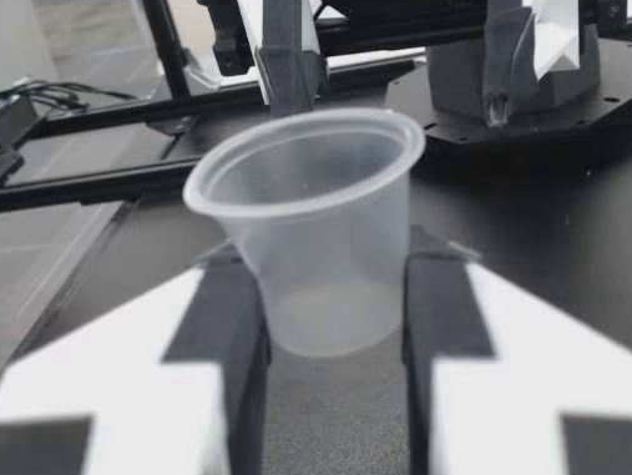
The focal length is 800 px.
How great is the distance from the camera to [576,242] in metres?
0.451

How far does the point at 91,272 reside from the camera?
1.881ft

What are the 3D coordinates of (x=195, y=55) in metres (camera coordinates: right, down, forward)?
(-0.126, -0.190, 0.834)

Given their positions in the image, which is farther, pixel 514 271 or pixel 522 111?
pixel 522 111

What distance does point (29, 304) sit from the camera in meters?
2.002

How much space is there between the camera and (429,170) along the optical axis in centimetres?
57.5

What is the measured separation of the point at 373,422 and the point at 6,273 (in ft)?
6.596

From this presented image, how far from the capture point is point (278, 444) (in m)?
0.371

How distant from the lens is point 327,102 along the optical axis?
2.496 ft

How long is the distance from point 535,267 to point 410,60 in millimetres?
369

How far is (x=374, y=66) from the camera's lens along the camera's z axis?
30.23 inches

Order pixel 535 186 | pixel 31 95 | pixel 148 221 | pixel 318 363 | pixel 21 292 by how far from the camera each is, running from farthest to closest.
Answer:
pixel 21 292, pixel 31 95, pixel 148 221, pixel 535 186, pixel 318 363

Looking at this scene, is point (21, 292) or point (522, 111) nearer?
point (522, 111)

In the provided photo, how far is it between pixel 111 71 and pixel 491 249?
353.7 cm

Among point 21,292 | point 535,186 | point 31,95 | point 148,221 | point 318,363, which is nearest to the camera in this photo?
point 318,363

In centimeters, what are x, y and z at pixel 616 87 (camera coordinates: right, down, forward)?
(21.0, -10.5, 55.5)

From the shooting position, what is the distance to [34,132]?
0.865m

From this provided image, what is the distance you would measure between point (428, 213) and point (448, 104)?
11.3cm

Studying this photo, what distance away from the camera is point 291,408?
0.391m

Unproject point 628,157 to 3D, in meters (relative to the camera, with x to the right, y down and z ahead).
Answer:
(0.207, -0.053, 0.523)

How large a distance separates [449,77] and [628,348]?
27.2 centimetres

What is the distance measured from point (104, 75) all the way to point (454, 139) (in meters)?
3.412
